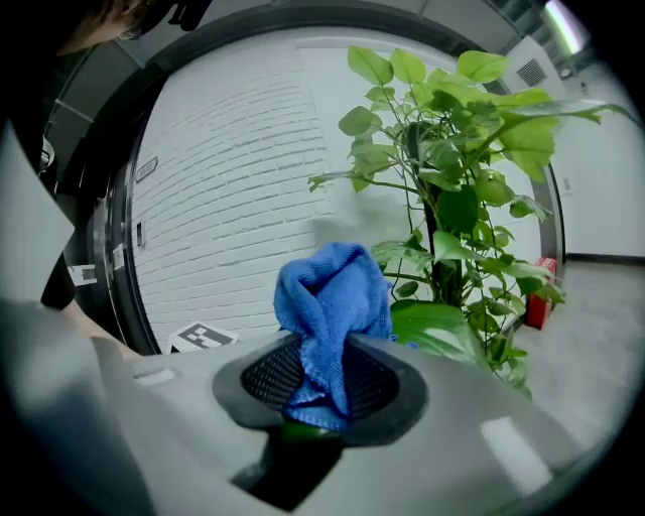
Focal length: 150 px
Please identify which of the spot at (341,213) and the spot at (460,248) is nearest the camera. Answer in JSON. Answer: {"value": "spot at (460,248)"}
Please identify which of the spot at (357,222) and the spot at (345,370) is nearest the camera. Answer in JSON. Answer: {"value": "spot at (345,370)"}
Please identify which of the spot at (340,265) and the spot at (230,269) is nearest the camera. Answer in JSON. Answer: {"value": "spot at (340,265)"}
Estimate the camera's range to the spot at (376,136). Answer in cm. Answer in JSON. Answer: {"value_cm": 62.9}
How far does the spot at (460,248) sit from the spot at (376,136)? Answer in cm. Answer in JSON. Answer: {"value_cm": 76.4}
